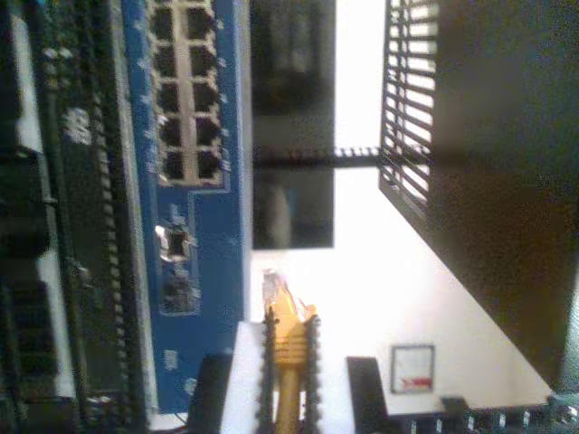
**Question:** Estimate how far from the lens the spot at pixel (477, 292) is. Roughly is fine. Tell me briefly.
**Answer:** I'd say 38 centimeters.

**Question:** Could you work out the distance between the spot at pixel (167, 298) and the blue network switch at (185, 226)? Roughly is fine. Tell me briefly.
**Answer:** Roughly 4 centimeters in a straight line.

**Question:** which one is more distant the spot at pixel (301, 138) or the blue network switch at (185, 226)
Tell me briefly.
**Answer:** The more distant is the spot at pixel (301, 138).

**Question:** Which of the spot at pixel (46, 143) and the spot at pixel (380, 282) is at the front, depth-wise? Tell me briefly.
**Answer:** The spot at pixel (46, 143) is nearer.

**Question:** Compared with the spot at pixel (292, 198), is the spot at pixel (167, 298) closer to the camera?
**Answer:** yes

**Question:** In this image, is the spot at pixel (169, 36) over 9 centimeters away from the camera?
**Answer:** yes

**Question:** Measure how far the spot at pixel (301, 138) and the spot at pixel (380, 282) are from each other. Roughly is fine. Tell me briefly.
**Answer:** Straight line: 24 centimeters.

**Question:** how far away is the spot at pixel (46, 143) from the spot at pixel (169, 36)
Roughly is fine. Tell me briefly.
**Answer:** Somewhere around 6 centimeters.

